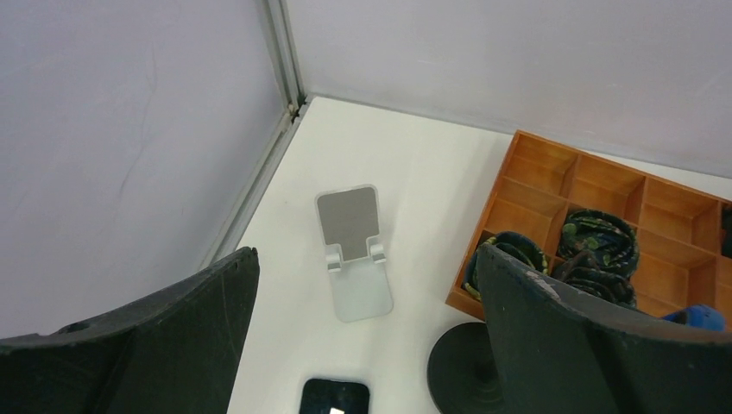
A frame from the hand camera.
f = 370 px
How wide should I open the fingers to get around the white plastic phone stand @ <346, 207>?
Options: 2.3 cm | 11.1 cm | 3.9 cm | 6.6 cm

6.6 cm

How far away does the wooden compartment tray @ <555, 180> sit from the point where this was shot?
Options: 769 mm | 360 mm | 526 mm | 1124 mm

526 mm

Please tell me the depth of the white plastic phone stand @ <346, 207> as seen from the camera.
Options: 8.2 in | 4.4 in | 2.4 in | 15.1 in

15.1 in

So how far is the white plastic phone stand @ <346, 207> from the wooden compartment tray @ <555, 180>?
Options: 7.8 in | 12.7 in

12.7 in

